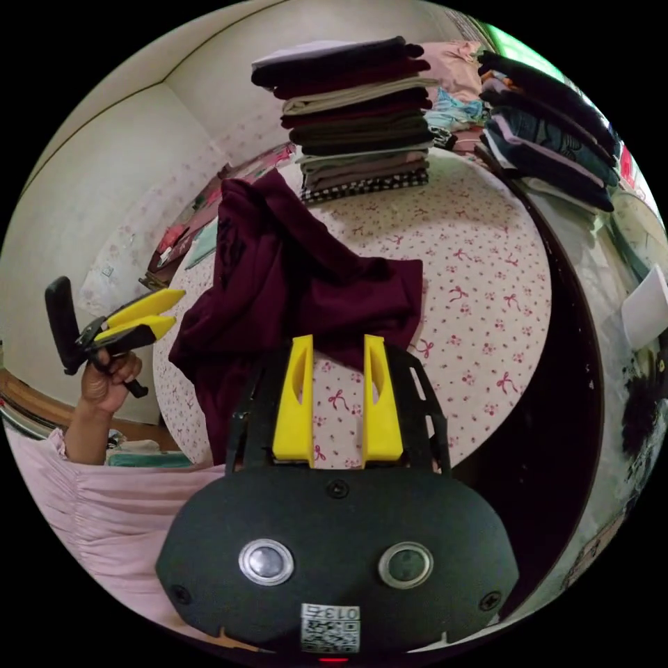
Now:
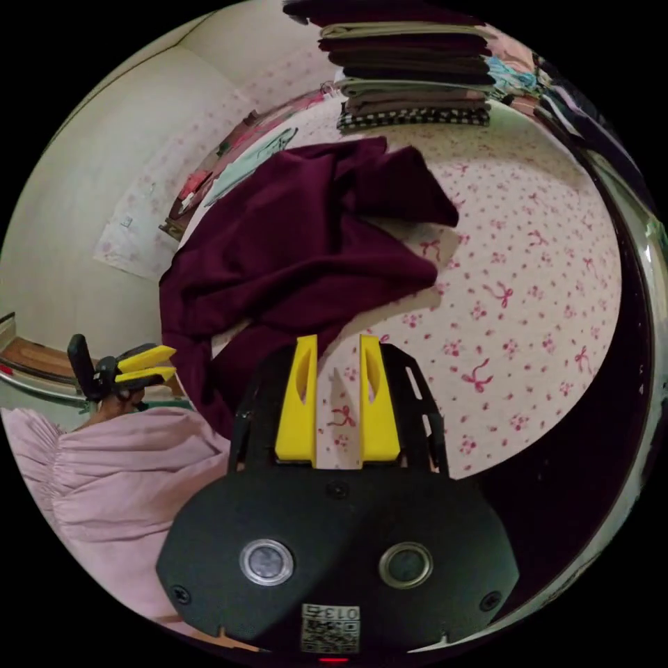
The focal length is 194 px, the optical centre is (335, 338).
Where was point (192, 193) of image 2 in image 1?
[170, 248]
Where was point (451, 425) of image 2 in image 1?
hidden
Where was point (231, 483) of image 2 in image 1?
on the gripper
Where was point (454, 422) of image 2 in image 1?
hidden
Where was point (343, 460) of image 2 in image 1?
hidden
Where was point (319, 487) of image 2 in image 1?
on the gripper
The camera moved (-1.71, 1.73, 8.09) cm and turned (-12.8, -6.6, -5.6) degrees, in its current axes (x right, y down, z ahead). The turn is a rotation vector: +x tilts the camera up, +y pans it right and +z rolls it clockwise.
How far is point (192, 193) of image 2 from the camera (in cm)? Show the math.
In image 1: (170, 248)
Lens distortion: too large to triangulate
Depth ≈ 112.8 cm
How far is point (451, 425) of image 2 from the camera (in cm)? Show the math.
In image 1: hidden, so can't triangulate
Depth ≈ 15.0 cm
